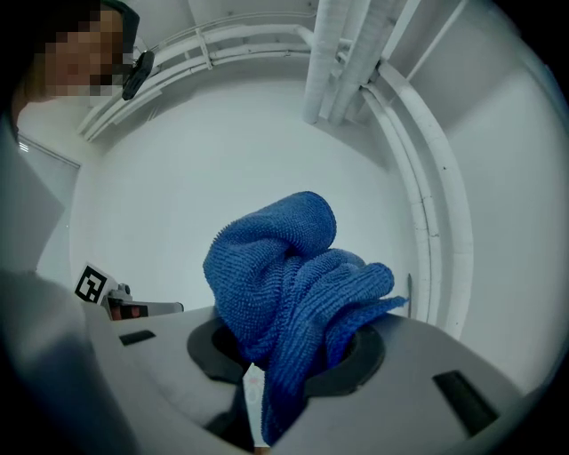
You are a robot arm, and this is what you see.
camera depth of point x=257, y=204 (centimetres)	75.3
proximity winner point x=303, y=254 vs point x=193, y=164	point x=303, y=254
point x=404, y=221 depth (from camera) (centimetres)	73.3
